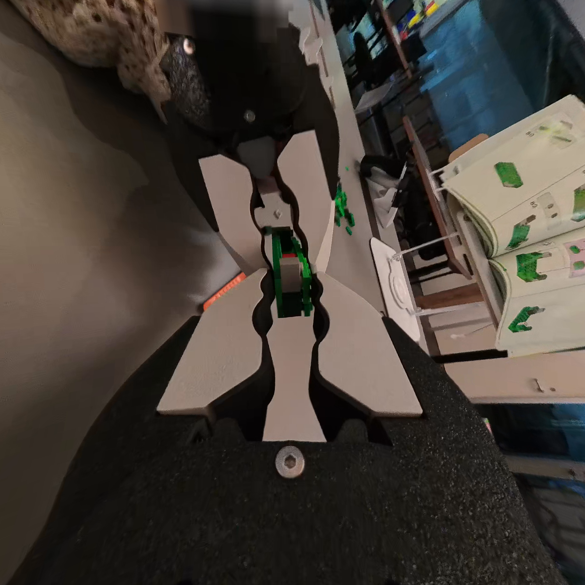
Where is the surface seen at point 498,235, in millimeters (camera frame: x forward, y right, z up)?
(365, 307, 85)

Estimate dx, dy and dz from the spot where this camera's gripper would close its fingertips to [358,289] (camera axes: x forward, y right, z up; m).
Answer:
(0.268, 0.110, -0.004)

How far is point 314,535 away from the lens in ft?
0.133

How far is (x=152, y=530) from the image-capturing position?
4.1 centimetres

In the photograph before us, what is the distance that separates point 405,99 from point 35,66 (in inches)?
234.73

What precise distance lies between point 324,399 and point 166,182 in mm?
210

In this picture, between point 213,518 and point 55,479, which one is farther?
point 55,479

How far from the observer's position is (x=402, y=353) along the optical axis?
0.259 feet

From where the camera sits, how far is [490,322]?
311.6 cm

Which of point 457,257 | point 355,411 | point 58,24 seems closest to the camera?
point 355,411

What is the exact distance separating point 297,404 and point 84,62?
0.314 m

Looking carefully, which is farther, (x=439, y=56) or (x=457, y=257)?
(x=439, y=56)

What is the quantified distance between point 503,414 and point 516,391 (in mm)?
331

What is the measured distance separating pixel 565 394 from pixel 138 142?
13.513 feet

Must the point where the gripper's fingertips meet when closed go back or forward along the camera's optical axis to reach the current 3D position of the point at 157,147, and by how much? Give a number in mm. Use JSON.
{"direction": "forward", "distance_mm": 61}

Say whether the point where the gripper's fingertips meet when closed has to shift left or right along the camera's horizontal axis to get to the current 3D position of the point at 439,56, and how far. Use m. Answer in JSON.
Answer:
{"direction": "right", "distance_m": 2.470}

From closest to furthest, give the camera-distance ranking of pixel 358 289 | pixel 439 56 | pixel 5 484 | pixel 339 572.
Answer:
pixel 339 572
pixel 5 484
pixel 358 289
pixel 439 56

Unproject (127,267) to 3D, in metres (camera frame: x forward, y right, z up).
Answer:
(0.162, -0.108, 0.017)

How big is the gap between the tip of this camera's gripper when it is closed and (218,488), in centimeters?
10.9

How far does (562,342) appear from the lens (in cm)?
41.2

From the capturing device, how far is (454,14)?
4.031 meters

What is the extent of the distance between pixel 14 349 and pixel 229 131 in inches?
5.94

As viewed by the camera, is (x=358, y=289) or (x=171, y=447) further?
(x=358, y=289)

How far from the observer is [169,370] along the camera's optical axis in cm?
7.2

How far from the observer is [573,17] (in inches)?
116.98

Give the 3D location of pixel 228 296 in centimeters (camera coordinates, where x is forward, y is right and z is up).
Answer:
(10.4, -2.7, -0.1)

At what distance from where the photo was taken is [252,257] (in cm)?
14.8
